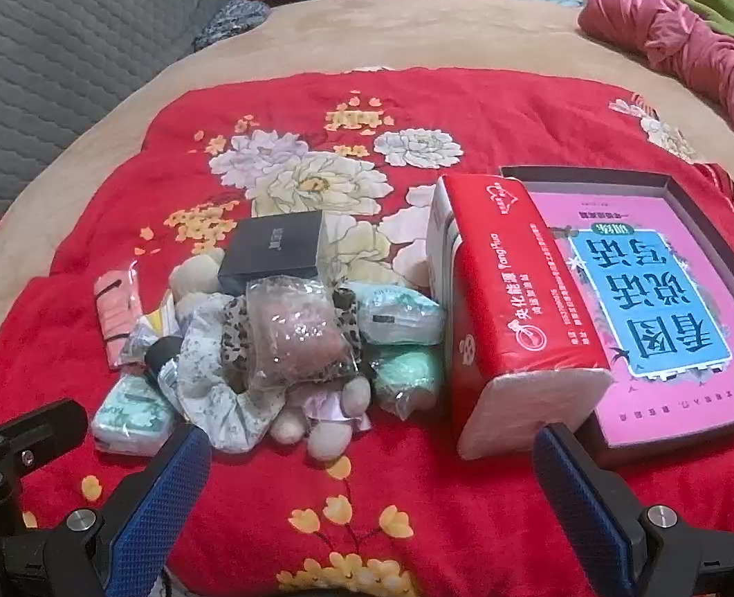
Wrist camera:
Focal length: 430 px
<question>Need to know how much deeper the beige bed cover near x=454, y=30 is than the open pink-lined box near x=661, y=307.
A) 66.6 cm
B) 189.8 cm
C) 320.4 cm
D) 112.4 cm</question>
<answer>A)</answer>
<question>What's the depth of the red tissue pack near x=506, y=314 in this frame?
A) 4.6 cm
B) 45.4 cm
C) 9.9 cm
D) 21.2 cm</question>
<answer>D)</answer>
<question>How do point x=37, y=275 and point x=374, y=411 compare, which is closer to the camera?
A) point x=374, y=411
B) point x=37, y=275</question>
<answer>A)</answer>
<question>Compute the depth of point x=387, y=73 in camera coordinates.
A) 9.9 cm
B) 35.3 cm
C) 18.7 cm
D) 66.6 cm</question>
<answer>D)</answer>
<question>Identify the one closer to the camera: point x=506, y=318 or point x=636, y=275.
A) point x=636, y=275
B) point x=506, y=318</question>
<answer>B)</answer>
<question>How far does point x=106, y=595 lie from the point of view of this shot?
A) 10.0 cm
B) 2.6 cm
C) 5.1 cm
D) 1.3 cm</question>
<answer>C)</answer>
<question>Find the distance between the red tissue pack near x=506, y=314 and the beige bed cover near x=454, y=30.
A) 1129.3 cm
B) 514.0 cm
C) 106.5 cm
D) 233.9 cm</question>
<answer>C)</answer>
